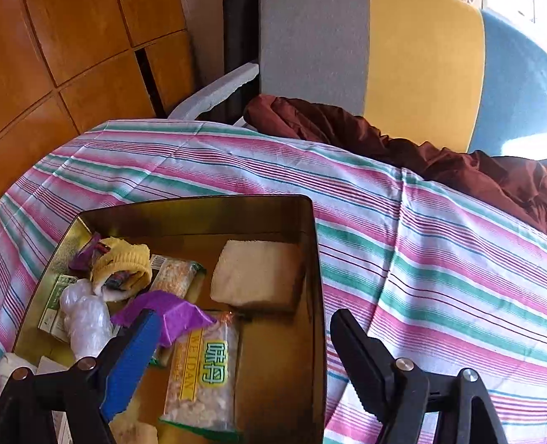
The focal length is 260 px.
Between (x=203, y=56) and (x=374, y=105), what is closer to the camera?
(x=374, y=105)

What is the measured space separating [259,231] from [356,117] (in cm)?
30.1

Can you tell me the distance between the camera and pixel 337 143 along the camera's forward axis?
42.7 centimetres

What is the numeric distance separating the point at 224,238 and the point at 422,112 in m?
0.755

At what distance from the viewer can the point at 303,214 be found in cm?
23.2

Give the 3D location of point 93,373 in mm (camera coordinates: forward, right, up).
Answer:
(55, -56, -47)

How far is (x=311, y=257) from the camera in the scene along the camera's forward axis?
0.675ft

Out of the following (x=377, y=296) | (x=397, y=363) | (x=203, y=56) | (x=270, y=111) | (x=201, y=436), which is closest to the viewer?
(x=397, y=363)

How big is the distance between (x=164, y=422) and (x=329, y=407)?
0.122 metres

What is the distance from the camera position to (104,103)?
744 millimetres

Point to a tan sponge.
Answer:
[257, 274]

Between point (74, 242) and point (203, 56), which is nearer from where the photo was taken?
point (74, 242)

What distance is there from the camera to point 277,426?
0.472 ft

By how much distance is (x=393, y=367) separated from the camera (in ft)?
0.224

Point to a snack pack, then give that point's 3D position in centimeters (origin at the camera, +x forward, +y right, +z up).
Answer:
(204, 378), at (15.0, -4.5, -10.9)

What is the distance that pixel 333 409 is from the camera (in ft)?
0.487

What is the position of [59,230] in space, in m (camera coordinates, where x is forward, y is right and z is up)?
(0.304, -0.336, -0.008)

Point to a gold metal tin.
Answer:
(314, 282)

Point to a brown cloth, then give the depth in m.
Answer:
(396, 140), 0.362 m

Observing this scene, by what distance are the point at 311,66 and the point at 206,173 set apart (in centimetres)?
63.0

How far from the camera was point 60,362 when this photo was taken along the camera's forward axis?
6.59 inches

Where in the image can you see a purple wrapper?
[166,311]
